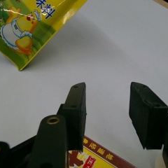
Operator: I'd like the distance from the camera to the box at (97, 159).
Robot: Somewhere near 6.5 inches.
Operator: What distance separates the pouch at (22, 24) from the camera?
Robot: It's roughly 9.9 inches from the lens.
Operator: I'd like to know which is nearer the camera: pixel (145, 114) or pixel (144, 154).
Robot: Closer: pixel (145, 114)
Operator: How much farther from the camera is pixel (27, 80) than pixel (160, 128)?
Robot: That's about 7.5 inches.
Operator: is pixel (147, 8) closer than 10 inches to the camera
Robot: no
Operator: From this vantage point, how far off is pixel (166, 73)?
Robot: 10.8 inches.
